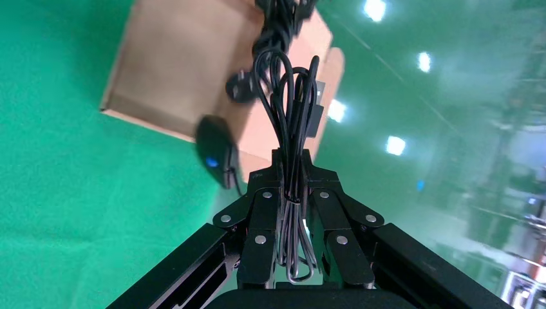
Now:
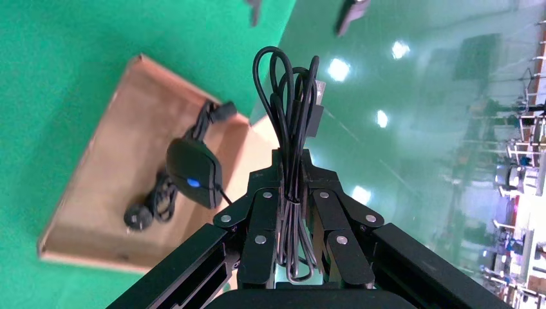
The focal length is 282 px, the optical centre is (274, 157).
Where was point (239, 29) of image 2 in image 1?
out of view
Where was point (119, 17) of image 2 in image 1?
out of view
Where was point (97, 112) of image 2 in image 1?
out of view
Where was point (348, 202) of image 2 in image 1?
on the gripper
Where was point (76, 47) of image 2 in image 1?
out of view
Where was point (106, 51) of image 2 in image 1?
out of view
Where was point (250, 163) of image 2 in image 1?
hidden
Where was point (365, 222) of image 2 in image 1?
on the gripper
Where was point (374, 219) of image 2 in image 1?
on the gripper
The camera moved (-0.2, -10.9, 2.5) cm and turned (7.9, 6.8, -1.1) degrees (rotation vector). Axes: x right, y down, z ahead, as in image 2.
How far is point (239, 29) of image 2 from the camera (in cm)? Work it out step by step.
Match in image 1: out of view, so can't triangulate
Depth ≈ 46.3 cm
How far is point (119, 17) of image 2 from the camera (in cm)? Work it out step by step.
Match in image 1: out of view, so can't triangulate
Depth ≈ 34.7 cm
